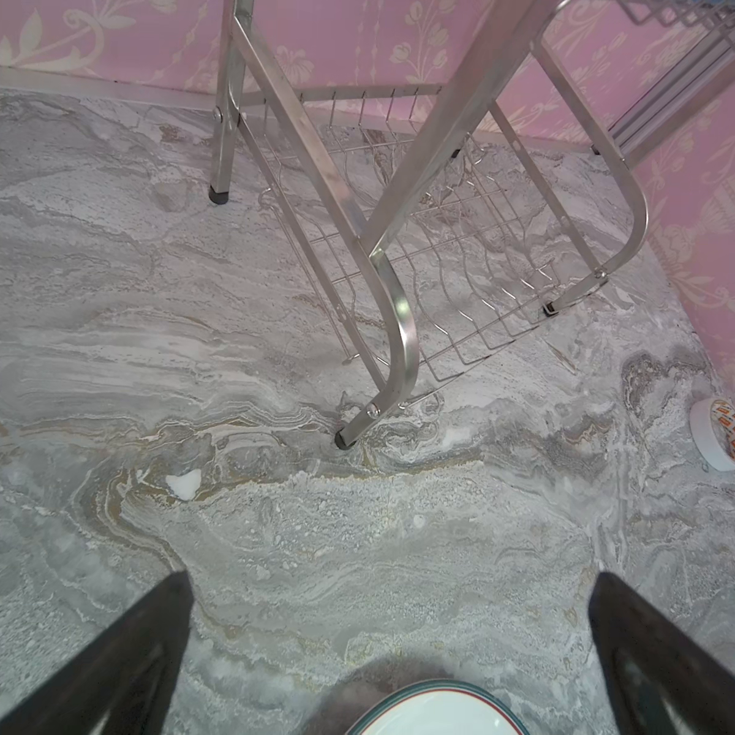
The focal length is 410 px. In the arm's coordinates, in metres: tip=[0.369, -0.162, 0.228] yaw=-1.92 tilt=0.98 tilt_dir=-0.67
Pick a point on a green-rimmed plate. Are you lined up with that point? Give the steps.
Green-rimmed plate: at (434, 707)
Going straight down, the gripper lands at: (245, 581)
Offset right in the picture ≈ 0.131 m
Offset up in the picture ≈ -0.074 m
Picture right, in the arm's axes = (cos(yaw), sin(yaw)) = (cos(-1.92), sin(-1.92)) = (-0.342, -0.940)
Picture up, in the arm's axes = (-sin(yaw), cos(yaw)) = (0.940, -0.342)
Move = offset right × picture right + offset up × picture up = 0.131 × (-0.342, -0.940) + (-0.074) × (0.940, -0.342) = (-0.114, -0.098) m
New position = tip + move = (0.369, -0.162) + (-0.114, -0.098) = (0.255, -0.260) m
Distance to move = √((-0.114)² + (-0.098)²) = 0.150 m
Lined up (within 0.02 m)? 0.150 ≥ 0.02, so no
